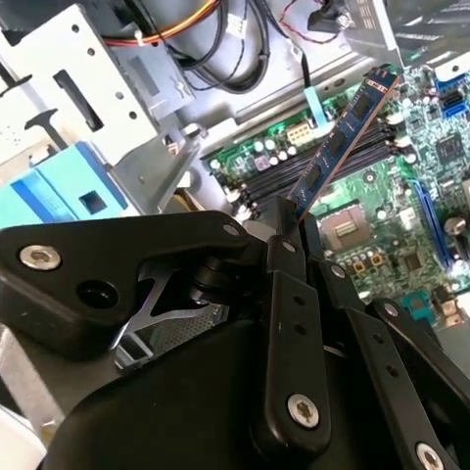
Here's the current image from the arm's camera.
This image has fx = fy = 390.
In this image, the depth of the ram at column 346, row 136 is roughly 14.7cm.
